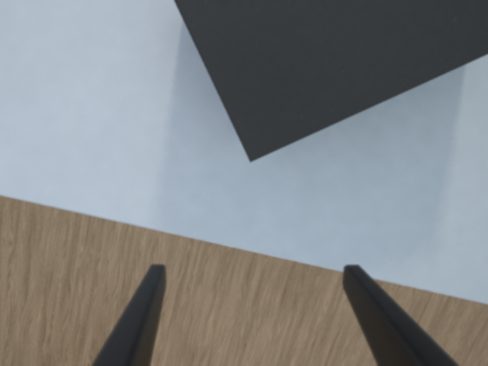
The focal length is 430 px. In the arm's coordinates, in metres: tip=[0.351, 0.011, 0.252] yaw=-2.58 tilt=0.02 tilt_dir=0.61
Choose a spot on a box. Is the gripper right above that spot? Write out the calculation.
Box: at (335, 56)
Where the gripper would land: (240, 155)
Offset right in the picture ≈ 0.042 m
Offset up in the picture ≈ 0.061 m
Picture right, in the arm's axes = (cos(yaw), sin(yaw)) = (cos(-2.58), sin(-2.58)) = (-0.846, -0.533)
Picture up, in the arm's axes = (-sin(yaw), cos(yaw)) = (0.533, -0.846)
Move = offset right · picture right + offset up · picture up = 0.042 · (-0.846, -0.533) + 0.061 · (0.533, -0.846) = (-0.003, -0.074) m
Target = tip + move = (0.351, 0.011) + (-0.003, -0.074) = (0.348, -0.063) m
Distance to move = √((-0.003)² + (-0.074)²) = 0.074 m
Lined up (within 0.02 m)? 0.074 ≥ 0.02, so no
